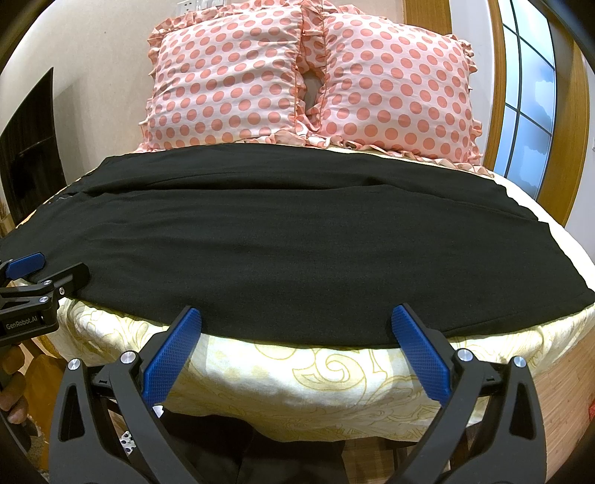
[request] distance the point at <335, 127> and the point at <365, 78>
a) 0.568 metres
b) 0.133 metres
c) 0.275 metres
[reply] b) 0.133 metres
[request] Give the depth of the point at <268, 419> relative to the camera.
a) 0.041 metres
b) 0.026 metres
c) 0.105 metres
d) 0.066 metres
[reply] c) 0.105 metres
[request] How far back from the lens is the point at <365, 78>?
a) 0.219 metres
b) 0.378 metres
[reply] b) 0.378 metres
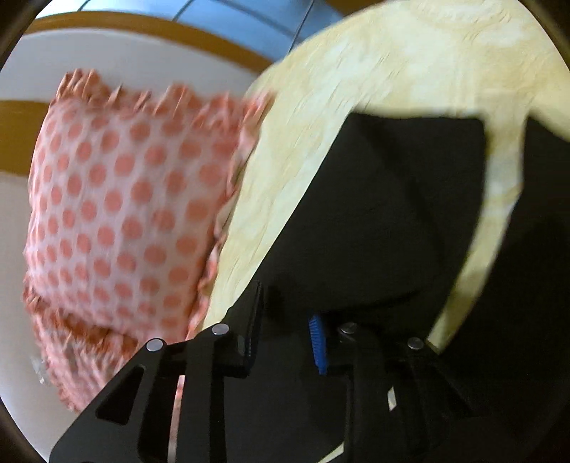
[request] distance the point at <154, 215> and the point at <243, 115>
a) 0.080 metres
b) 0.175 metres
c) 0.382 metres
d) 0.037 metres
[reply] b) 0.175 metres
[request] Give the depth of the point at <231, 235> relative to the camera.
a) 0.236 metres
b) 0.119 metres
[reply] a) 0.236 metres
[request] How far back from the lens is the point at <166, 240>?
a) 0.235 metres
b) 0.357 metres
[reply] a) 0.235 metres
